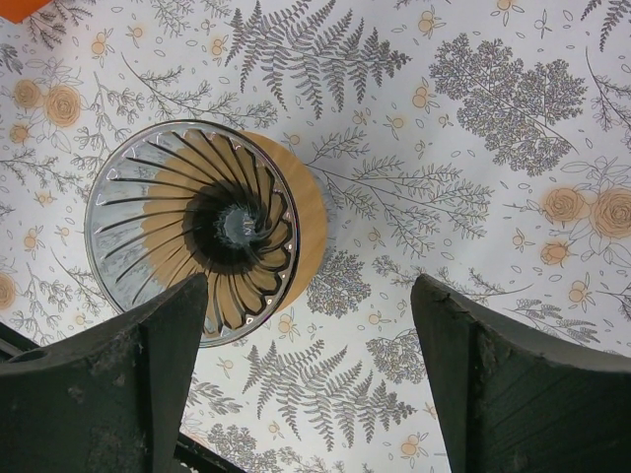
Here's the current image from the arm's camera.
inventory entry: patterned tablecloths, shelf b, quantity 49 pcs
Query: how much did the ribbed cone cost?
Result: can't tell from the photo
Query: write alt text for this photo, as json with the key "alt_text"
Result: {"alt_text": "a clear, ribbed cone on a round tan base, on a botanical-print tablecloth, with dark gripper fingers in the foreground"}
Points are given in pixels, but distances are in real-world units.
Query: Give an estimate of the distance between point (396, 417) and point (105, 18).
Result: Approximately 45.0 cm.
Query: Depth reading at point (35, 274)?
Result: About 38.8 cm.
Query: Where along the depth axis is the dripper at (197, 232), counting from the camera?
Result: That's 24.3 cm.
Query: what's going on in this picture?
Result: a gripper with two dark fingers is over a see-through ribbed cone that sits on a patterned cloth with ferns and flowers.
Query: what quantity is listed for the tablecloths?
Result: 49 pcs
